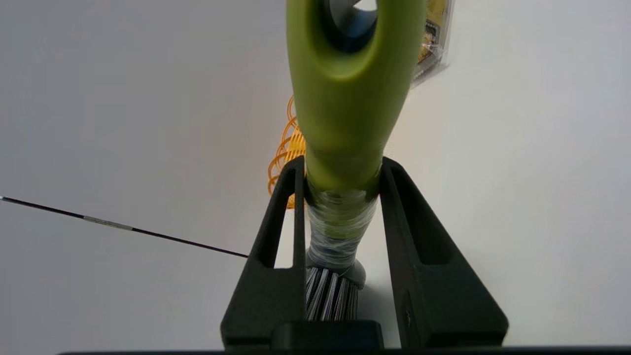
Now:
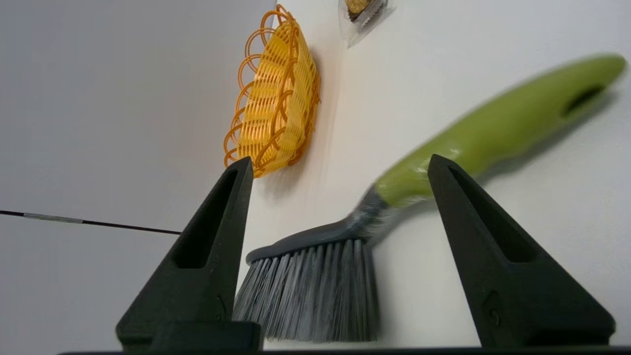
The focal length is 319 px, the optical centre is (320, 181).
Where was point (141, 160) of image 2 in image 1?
[190, 177]
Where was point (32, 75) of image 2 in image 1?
[110, 92]
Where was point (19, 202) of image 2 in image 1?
[82, 206]
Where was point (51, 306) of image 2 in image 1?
[94, 306]
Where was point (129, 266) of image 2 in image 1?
[166, 275]
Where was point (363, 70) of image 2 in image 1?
[412, 118]
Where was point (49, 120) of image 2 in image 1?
[116, 133]
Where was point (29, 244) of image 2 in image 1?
[85, 245]
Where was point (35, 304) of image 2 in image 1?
[82, 302]
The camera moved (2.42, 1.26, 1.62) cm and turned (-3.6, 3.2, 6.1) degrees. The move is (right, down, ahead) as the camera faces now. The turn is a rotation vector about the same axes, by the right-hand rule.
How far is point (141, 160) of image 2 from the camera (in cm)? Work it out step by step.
In image 1: (190, 177)
Lens distortion: small
With the camera's turn undone = (190, 177) rotated by (3.6, -3.2, -6.1) degrees = (168, 172)
Shift in x = 168 − 141 = 27 px
Pixels from centre = 168 − 320 = -152 px
Depth = (focal length × move right − pixels from centre × move ahead) ÷ shift = (319 × 2.42 − (-152) × 1.62) ÷ 27 = (771.98 − (-246.24)) ÷ 27 = 1018.22 ÷ 27 = 37.7 cm
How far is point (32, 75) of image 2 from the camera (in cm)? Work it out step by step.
In image 1: (110, 92)
Lens distortion: small
With the camera's turn undone = (110, 92) rotated by (3.6, -3.2, -6.1) degrees = (69, 91)
Shift in x = 69 − 32 = 37 px
Pixels from centre = 69 − 320 = -251 px
Depth = (focal length × move right − pixels from centre × move ahead) ÷ shift = (319 × 2.42 − (-251) × 1.62) ÷ 37 = (771.98 − (-406.62)) ÷ 37 = 1178.6 ÷ 37 = 31.9 cm
